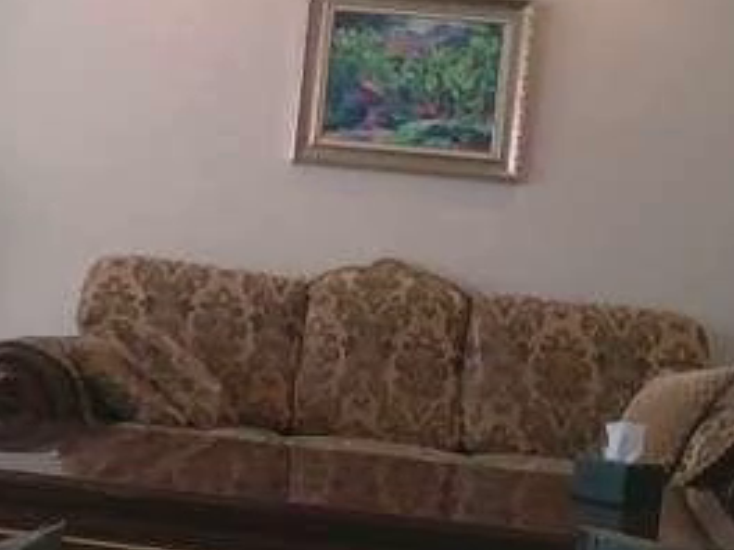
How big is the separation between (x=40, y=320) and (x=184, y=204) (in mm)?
665

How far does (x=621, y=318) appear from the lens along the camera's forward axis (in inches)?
138.72

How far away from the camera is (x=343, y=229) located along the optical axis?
382.2cm

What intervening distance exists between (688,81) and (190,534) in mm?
2755

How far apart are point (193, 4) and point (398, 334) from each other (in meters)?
1.410

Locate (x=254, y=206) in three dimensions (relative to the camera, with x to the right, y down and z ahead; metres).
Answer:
(-0.405, -0.238, 3.825)

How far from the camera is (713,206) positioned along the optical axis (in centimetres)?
382.6

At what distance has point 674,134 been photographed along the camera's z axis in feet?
12.602

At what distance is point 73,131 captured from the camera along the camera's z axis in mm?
3835

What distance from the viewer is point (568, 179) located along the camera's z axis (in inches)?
150.91

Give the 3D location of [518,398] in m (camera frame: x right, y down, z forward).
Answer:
(0.464, 0.389, 3.445)

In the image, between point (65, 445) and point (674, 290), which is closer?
point (65, 445)

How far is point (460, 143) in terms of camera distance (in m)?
3.836

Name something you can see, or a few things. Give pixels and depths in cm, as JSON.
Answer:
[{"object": "table", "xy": [226, 531], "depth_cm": 172.4}]

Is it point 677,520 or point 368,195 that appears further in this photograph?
point 368,195

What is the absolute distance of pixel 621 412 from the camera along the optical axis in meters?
3.331

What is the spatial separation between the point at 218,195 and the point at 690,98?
1665 mm

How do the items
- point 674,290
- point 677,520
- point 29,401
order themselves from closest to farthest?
point 677,520 < point 29,401 < point 674,290
